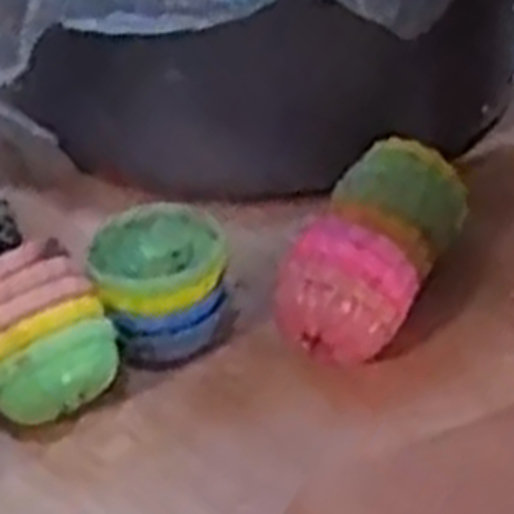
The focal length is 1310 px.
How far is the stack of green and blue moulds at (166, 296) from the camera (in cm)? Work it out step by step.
Opposite edges: (157, 202), (156, 368)
True size ≈ 7.9 cm
Apparent size = √((157 − 156)² + (368 − 202)²) = 166 px
Distance = focal length × true size ÷ apparent size = 1310 × 7.9 ÷ 166 = 62.3 cm
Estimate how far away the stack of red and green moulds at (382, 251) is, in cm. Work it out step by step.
Opposite edges: (432, 148), (309, 352)
True size ≈ 11.6 cm
Apparent size = √((432 − 309)² + (352 − 148)²) = 238 px
Distance = focal length × true size ÷ apparent size = 1310 × 11.6 ÷ 238 = 63.8 cm
